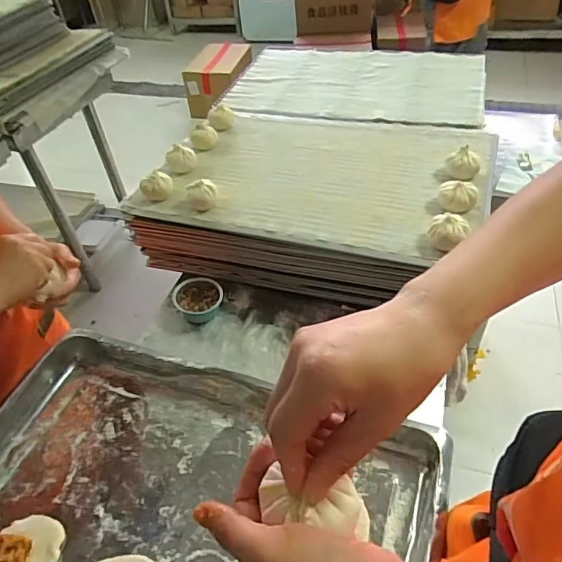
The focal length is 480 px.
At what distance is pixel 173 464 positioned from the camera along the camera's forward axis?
63.3 cm

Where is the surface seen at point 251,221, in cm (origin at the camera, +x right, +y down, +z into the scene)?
(-4.8, -9.7, 78.7)

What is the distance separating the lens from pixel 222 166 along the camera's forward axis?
90.9 cm

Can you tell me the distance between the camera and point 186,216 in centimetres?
81.4

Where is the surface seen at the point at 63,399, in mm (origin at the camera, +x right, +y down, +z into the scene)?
(-321, 175, 712)

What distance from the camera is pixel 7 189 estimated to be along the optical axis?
1.917m

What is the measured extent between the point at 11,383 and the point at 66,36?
4.173ft

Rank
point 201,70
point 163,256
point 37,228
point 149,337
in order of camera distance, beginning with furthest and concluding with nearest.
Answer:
point 201,70 > point 37,228 > point 163,256 > point 149,337

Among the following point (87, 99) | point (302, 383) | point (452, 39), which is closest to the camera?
point (302, 383)

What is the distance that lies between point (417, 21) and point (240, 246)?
90.44 inches

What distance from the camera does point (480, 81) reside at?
1.089 meters

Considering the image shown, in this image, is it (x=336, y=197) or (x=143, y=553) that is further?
(x=336, y=197)

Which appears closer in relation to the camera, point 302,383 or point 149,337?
point 302,383

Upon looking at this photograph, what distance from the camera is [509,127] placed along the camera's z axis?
1166mm

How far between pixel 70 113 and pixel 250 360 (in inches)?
45.21

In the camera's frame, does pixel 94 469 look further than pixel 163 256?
No

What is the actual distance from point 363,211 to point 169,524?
1.714ft

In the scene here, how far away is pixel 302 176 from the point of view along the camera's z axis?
85.8 centimetres

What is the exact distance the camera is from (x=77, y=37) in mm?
1546

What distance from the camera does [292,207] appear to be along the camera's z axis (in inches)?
31.40

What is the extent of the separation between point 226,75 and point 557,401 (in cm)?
227.6

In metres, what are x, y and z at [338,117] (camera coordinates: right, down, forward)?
(0.121, -0.345, 1.015)

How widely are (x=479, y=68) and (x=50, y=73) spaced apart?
3.913 feet
